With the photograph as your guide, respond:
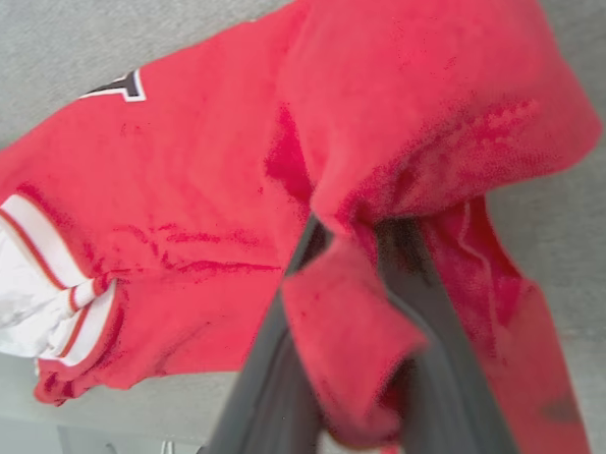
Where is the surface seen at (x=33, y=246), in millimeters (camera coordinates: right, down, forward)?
(-141, 10, 277)

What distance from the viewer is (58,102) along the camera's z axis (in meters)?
0.287

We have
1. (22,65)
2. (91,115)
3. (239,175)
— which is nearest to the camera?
(239,175)

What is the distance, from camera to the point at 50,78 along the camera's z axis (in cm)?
28.9

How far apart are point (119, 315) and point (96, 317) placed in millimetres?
13

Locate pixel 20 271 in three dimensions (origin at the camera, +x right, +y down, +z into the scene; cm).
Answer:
(-15.1, 2.3, 28.6)

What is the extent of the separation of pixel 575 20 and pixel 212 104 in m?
0.136

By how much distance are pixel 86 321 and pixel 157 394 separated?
0.072m

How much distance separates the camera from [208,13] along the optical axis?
204mm

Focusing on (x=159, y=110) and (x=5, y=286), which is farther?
(x=5, y=286)

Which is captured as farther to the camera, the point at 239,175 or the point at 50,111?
the point at 50,111

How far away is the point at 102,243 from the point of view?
26.4cm

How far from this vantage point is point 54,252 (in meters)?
0.274

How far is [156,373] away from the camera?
0.901 ft

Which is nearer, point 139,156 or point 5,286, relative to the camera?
point 139,156

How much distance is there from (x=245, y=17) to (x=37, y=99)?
173mm

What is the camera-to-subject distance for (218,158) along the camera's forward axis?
20.3 centimetres

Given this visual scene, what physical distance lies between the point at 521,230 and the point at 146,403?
0.266 meters

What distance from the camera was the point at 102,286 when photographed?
0.267m

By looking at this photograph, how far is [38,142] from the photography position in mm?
278

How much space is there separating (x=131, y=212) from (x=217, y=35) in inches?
3.84

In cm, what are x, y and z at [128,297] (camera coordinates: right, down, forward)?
(-8.8, 3.5, 26.9)

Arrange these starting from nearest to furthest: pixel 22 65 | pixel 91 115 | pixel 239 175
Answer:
pixel 239 175, pixel 91 115, pixel 22 65
